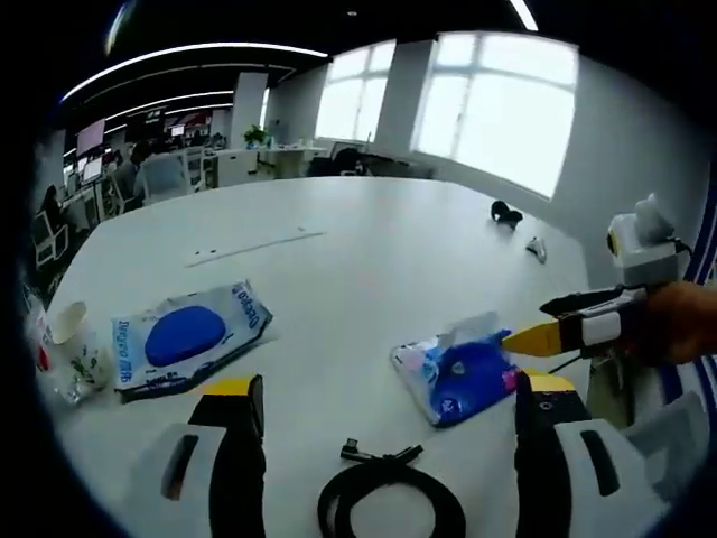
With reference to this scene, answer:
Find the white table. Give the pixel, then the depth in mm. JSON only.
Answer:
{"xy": [371, 248], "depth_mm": 471}

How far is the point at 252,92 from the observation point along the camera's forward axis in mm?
3473

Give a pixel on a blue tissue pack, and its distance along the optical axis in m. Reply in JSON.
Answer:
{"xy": [454, 377], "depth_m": 0.217}

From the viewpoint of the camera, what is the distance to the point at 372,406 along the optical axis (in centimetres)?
19.7

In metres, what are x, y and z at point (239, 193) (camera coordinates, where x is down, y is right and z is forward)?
(-0.292, -0.498, 0.684)

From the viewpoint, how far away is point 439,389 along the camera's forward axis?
206 mm

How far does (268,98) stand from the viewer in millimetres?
4606

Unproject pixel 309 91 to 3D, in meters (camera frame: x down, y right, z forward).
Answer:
(-3.832, -1.489, 3.629)

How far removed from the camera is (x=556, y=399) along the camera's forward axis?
2.65 inches

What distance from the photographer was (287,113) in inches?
168.47

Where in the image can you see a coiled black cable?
(387, 498)

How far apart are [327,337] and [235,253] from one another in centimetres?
25.4

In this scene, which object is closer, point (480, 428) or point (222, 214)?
point (480, 428)

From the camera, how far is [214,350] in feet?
0.638

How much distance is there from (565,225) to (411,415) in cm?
225.9

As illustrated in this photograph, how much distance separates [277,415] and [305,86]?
5.670m

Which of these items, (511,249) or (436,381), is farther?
(511,249)

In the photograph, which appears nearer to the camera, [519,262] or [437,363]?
[437,363]

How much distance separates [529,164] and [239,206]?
2.340 meters

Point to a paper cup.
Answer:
(73, 346)

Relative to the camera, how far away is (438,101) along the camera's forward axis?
218.0cm
